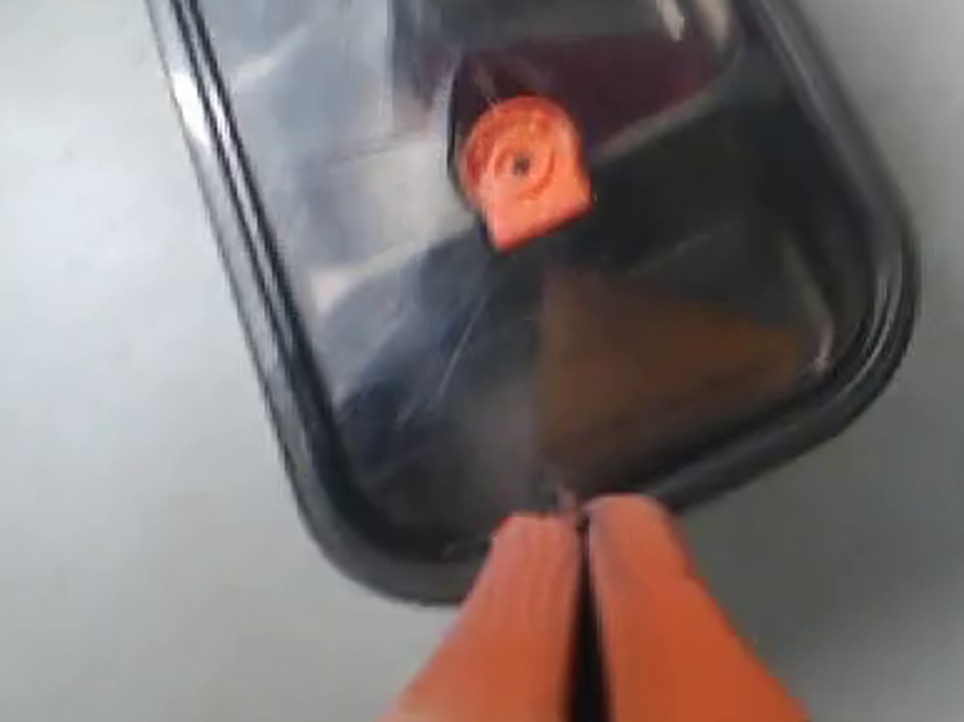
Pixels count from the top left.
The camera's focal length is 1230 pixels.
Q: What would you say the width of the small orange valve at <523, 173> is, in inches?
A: 1.2 in, roughly.
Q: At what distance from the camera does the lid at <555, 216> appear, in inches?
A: 11.5 in from the camera.
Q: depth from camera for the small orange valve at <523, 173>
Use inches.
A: Looks like 11.7 in.
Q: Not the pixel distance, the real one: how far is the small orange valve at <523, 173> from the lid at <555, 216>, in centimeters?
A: 1.4 cm
